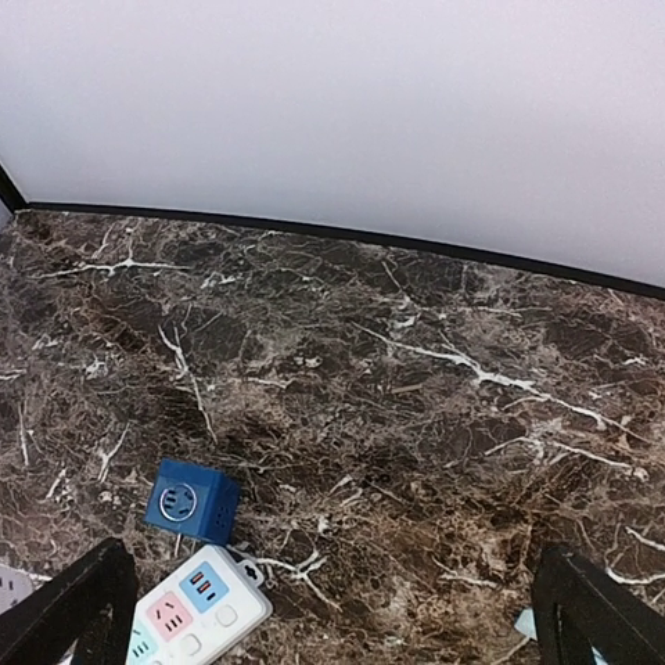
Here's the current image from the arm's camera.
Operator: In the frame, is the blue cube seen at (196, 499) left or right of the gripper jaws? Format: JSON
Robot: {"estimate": "left"}
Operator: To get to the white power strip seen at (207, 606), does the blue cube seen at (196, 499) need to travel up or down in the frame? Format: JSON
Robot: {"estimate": "down"}
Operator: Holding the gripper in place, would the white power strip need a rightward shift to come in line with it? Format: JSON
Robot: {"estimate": true}
